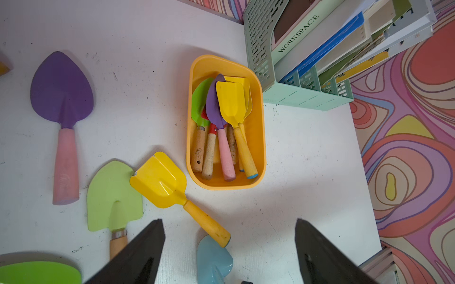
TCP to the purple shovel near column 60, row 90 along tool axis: 19.4 centimetres
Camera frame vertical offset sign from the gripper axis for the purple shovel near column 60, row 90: up
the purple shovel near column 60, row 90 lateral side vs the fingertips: left
